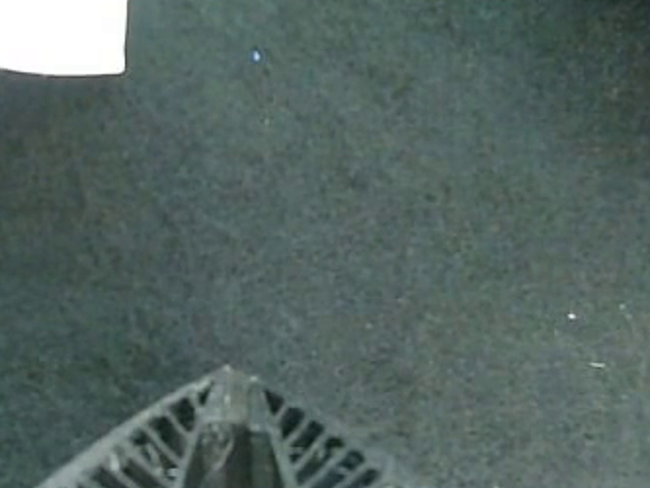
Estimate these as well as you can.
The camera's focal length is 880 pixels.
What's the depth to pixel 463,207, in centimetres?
I'd estimate 17.1 centimetres.
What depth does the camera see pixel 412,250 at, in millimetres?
Looks like 167 millimetres.
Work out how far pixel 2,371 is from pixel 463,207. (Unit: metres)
About 0.090 metres, straight-line.
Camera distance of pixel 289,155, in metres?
That's 0.170 metres.
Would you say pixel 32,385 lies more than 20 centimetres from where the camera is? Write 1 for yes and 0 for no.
0
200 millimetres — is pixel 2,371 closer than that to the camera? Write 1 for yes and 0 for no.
1
